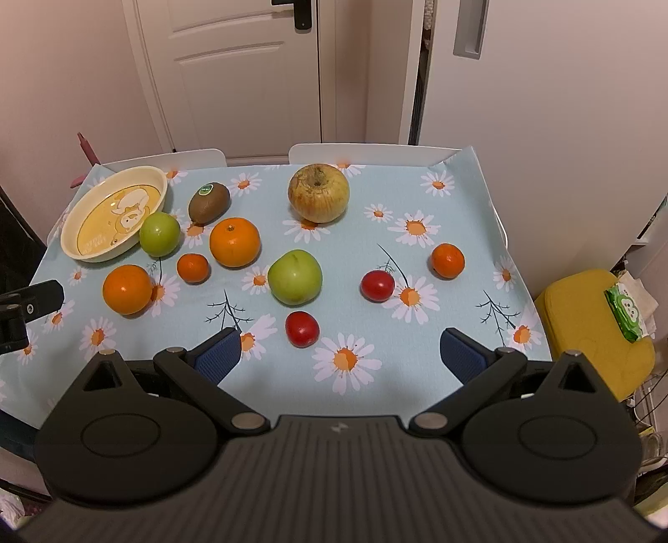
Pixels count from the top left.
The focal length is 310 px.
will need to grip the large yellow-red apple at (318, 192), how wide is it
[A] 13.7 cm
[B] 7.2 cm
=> B
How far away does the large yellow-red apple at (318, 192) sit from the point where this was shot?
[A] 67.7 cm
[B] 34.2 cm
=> B
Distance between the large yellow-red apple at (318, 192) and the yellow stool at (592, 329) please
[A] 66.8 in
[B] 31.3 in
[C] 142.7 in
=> B
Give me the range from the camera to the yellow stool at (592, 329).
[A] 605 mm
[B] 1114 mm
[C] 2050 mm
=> A
